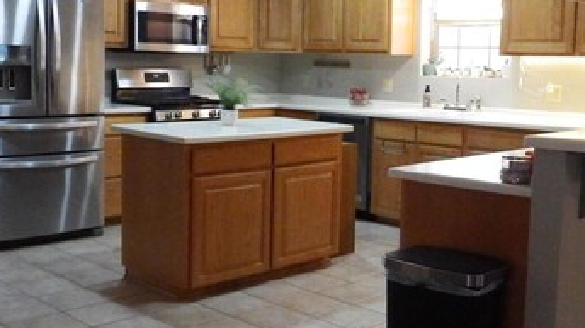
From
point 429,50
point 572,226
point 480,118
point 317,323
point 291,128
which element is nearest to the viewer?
point 572,226

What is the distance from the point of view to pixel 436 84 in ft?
21.1

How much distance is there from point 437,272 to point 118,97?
14.3 ft

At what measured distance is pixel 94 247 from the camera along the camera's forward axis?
17.5ft

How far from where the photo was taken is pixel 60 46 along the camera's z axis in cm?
526

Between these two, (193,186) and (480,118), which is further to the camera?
(480,118)

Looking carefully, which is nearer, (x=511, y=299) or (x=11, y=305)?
(x=511, y=299)

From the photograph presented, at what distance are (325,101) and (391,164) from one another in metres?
1.41

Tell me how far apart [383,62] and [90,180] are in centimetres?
269

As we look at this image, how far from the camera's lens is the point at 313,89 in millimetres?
7400

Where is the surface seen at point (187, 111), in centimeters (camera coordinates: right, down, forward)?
(-80, -41, 618)

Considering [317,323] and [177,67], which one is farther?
[177,67]

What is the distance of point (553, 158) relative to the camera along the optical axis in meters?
2.48

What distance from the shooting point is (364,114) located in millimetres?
6113

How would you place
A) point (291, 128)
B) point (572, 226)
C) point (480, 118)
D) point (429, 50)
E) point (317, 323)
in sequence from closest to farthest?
point (572, 226), point (317, 323), point (291, 128), point (480, 118), point (429, 50)

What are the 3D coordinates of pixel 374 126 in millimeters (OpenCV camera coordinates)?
(635, -288, 6098)

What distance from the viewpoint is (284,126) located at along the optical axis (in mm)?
4583

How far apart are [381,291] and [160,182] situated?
132 cm

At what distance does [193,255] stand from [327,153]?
1.06m

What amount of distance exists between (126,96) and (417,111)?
231 centimetres

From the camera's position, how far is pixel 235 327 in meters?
3.75

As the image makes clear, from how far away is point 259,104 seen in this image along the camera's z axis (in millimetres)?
6987

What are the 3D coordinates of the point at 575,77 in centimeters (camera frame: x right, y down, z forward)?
(200, -61, 554)
